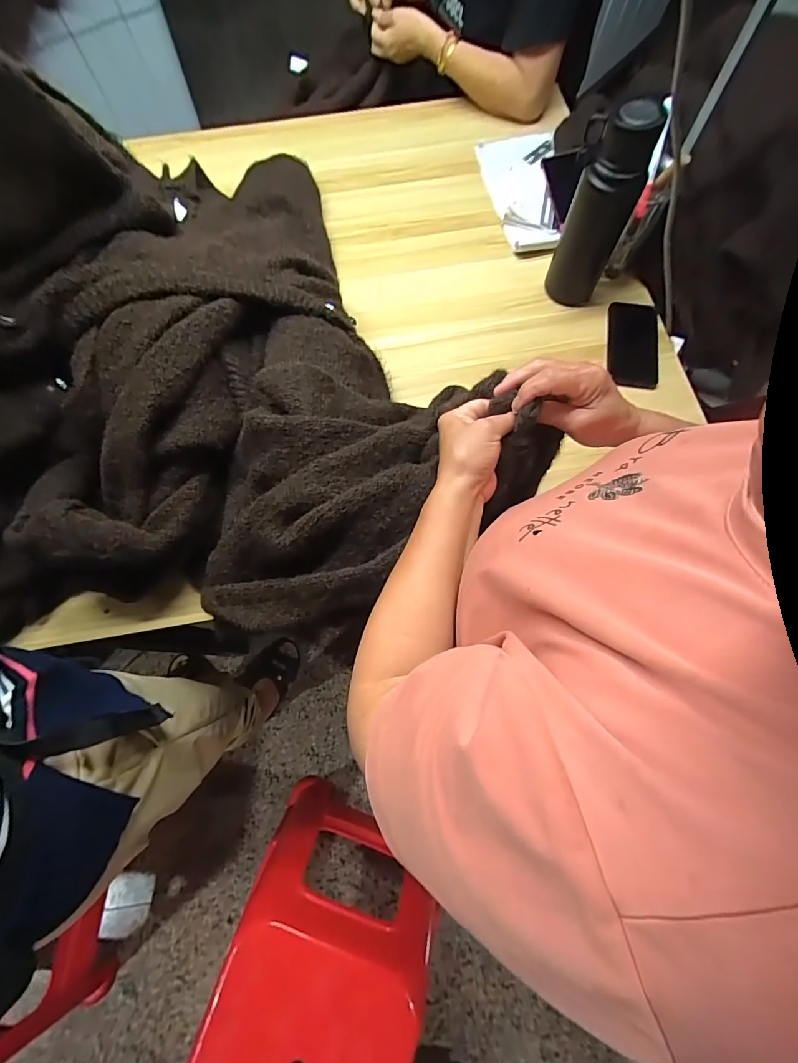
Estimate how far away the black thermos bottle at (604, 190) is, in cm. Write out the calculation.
Edges: (649, 99), (556, 303)
True size across the line of sight ~ 33.0 cm
Apparent size = sqrt((649 - 556)**2 + (303 - 99)**2) = 224 px
Focal length ~ 430 px
Distance from the camera = focal length * true size / apparent size = 430 * 33.0 / 224 = 63.3 cm
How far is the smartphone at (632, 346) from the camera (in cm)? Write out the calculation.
Edges: (632, 303), (632, 388)
True size across the line of sight ~ 13.9 cm
Apparent size = 388 - 303 = 85 px
Distance from the camera = focal length * true size / apparent size = 430 * 13.9 / 85 = 70.3 cm
